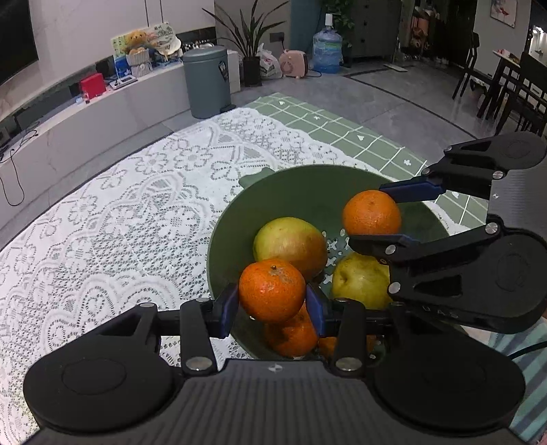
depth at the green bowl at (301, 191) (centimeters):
24
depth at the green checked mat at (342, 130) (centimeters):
44
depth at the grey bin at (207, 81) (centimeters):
116
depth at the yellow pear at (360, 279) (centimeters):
19
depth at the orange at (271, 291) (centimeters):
14
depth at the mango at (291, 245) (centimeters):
20
